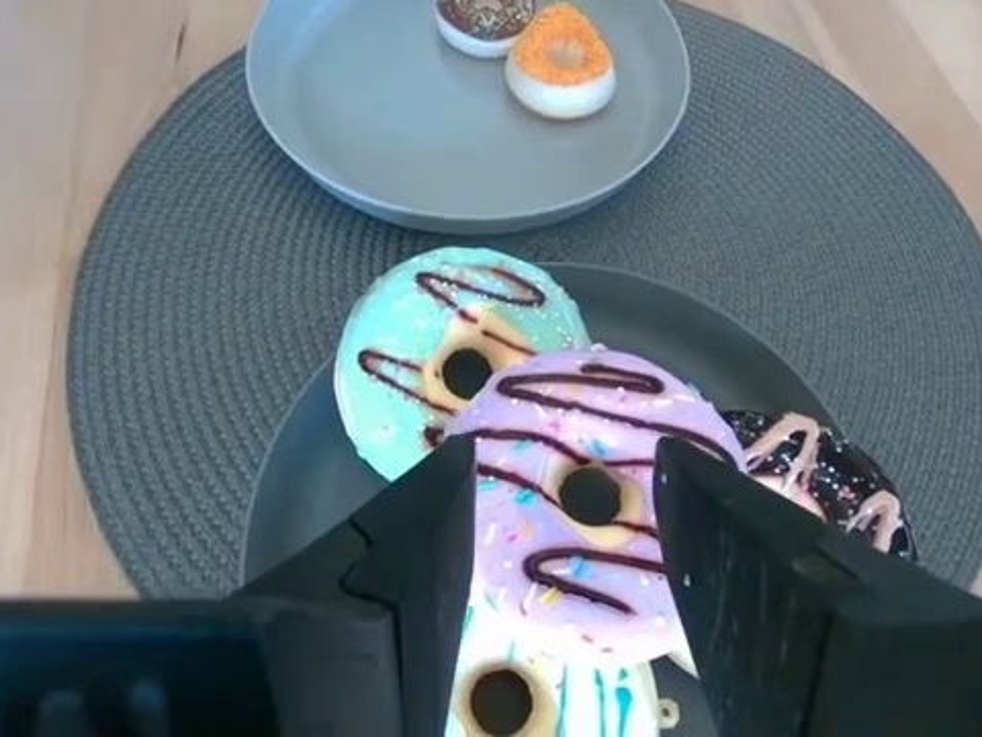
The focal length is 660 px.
Q: From the wrist camera view, how far is the green donut from the fingertips? (in cm)
Don't guess: give "not visible" if it isn't shown.
A: 10.3
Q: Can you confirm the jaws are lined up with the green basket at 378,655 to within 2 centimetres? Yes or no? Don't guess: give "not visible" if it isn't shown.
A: not visible
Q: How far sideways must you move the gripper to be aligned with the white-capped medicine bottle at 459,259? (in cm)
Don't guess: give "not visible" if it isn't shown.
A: not visible
Q: Which direction, left or right, aligns the end effector with the chocolate donut at 827,482? Don't guess: give "not visible" if it isn't shown.
A: right
